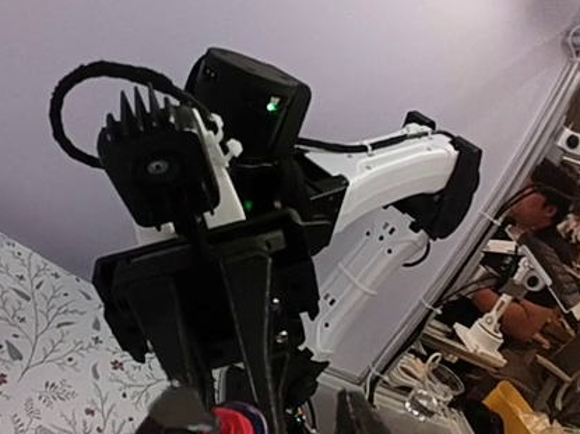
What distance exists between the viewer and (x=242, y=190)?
0.953ft

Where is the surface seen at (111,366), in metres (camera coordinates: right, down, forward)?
(-0.219, 0.190, 0.548)

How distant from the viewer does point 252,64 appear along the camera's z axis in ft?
0.874

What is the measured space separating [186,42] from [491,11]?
476 mm

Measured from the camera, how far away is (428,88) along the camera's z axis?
69.0cm

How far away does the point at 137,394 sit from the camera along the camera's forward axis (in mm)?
534

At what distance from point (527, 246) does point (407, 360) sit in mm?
364

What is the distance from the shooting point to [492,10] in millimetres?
660

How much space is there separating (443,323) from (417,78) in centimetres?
95.6

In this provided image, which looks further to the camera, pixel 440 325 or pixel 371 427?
pixel 440 325

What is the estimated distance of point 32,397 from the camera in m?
0.430

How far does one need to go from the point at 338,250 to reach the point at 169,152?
1.456 ft

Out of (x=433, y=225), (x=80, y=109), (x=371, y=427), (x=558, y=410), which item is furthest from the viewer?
(x=558, y=410)

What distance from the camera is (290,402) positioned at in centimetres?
54.2

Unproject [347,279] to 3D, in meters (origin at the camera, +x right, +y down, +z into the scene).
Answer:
(0.065, 0.072, 0.540)

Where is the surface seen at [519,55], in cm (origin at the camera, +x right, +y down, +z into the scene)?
(37.8, -25.5, 68.7)

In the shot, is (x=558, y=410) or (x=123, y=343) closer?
(x=123, y=343)

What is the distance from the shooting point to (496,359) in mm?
1313

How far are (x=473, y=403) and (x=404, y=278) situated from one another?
0.551 m

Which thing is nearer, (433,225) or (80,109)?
(433,225)

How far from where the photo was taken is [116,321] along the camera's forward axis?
0.735 feet

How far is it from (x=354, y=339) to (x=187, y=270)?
67.2 centimetres

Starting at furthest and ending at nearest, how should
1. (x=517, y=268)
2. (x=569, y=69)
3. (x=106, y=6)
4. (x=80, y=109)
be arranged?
1. (x=517, y=268)
2. (x=569, y=69)
3. (x=80, y=109)
4. (x=106, y=6)
